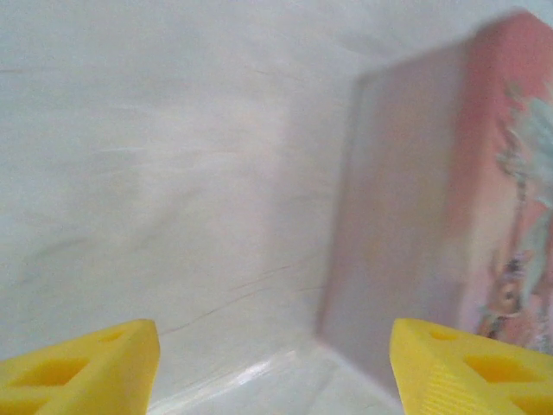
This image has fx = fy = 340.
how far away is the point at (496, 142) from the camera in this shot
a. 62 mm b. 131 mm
b

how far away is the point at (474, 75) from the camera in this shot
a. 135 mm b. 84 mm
a

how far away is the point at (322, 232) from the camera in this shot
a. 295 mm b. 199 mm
b

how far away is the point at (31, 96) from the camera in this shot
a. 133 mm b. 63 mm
a

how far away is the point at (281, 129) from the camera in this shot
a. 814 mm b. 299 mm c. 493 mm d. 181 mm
d

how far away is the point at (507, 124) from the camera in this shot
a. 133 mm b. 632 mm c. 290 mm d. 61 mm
a

